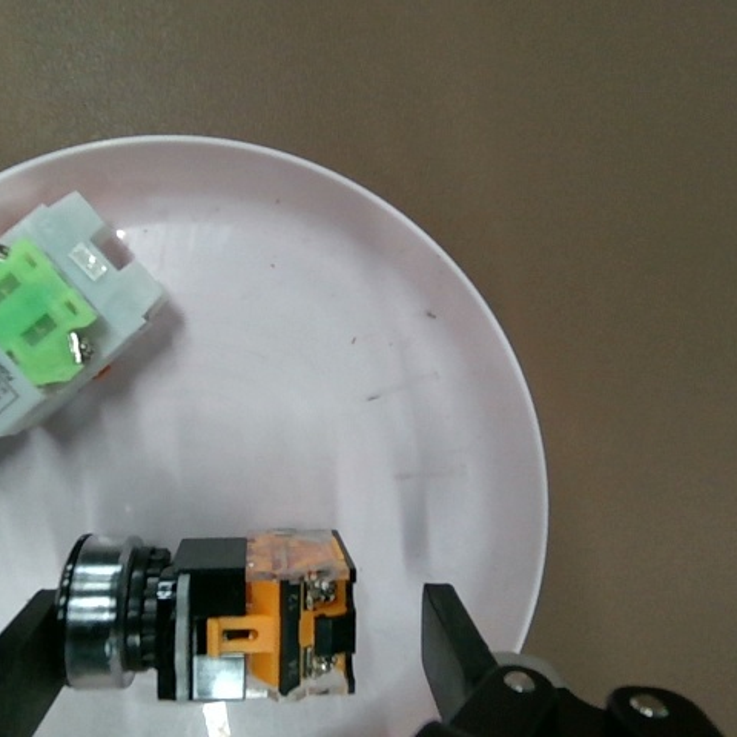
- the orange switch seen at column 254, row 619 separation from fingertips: 35 millimeters
